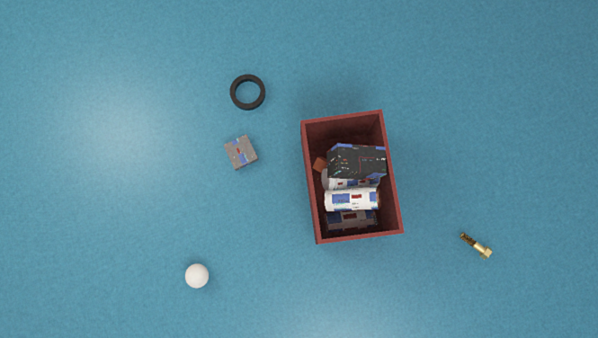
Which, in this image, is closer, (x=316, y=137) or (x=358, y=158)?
(x=358, y=158)

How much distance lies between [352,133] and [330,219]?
250 millimetres

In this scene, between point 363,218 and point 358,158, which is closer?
point 358,158

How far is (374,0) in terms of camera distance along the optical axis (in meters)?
1.44

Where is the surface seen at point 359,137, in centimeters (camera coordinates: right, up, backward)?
(17.2, 8.9, -136.6)

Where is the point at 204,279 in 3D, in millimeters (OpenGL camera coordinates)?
(-253, -295, -1259)

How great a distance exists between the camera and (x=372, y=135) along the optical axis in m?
1.28

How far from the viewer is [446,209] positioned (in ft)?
4.38

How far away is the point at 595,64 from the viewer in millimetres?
1398

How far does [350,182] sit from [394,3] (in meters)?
0.61

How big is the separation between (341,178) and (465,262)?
43.4 cm

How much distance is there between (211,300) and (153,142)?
19.18 inches

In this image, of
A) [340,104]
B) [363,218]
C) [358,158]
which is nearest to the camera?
[358,158]

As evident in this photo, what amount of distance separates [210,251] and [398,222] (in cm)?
53.3

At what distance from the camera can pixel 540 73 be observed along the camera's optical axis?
1.40m

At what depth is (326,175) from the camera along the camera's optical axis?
118.9cm

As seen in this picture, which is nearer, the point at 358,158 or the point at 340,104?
the point at 358,158

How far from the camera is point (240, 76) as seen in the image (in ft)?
4.52

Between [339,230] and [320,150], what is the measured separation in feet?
0.77

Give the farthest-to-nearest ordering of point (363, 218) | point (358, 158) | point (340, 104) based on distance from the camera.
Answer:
point (340, 104) → point (363, 218) → point (358, 158)

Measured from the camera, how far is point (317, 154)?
1360 millimetres

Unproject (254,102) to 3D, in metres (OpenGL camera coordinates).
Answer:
(-0.128, 0.195, -1.365)

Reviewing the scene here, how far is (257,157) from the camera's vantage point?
133.3 cm
